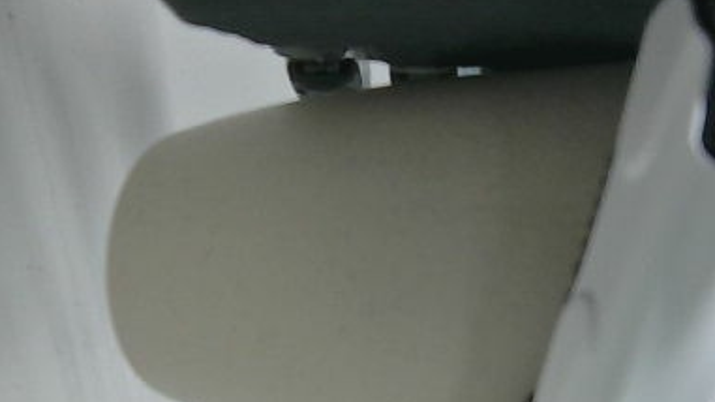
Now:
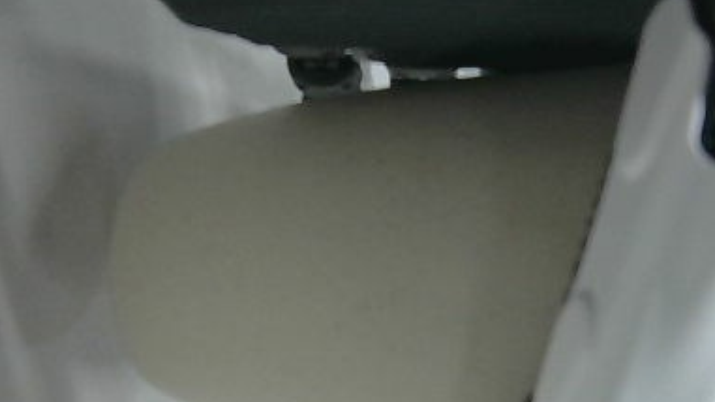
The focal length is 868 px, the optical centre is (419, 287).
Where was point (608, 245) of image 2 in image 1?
moved
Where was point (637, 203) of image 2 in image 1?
moved
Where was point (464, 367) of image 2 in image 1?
moved
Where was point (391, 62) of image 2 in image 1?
on the gripper
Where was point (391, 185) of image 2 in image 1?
moved
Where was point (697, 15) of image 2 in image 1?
on the gripper
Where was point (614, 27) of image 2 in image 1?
on the gripper
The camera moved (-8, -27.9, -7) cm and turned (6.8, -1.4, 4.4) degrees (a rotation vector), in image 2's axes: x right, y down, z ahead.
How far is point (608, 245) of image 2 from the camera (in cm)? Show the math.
In image 1: it moved, so can't triangulate
Depth ≈ 8.8 cm
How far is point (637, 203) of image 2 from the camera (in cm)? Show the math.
In image 1: it moved, so can't triangulate
Depth ≈ 8.4 cm
